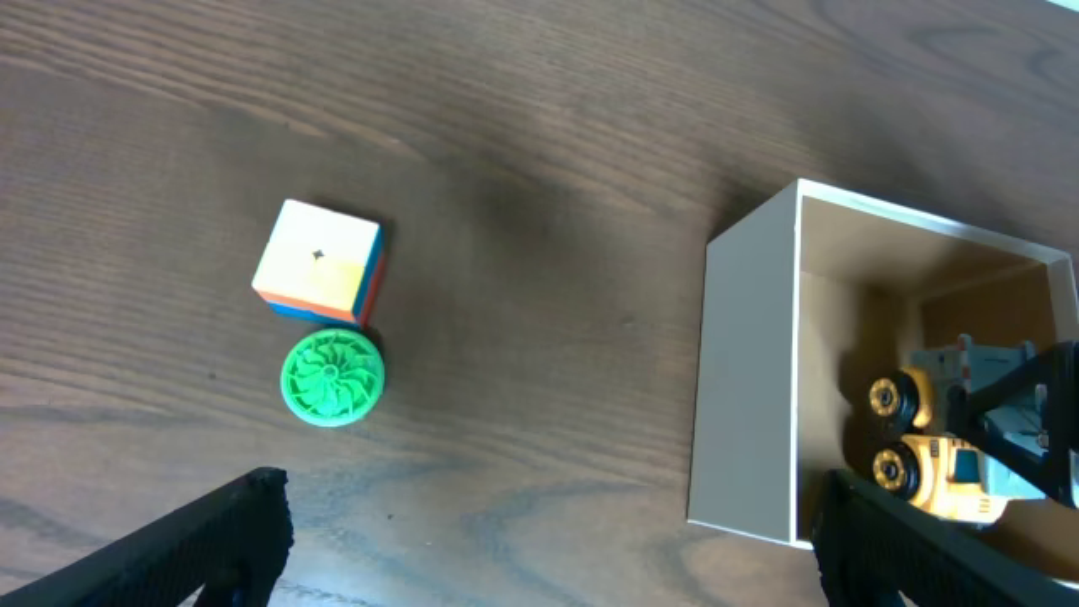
the small colour cube at (x=321, y=267) / the green disc at (x=331, y=371) distance: 5.5 centimeters
width of the green disc at (x=331, y=371): 5.2 centimeters
the small colour cube at (x=321, y=267) camera range: 27.4 centimeters
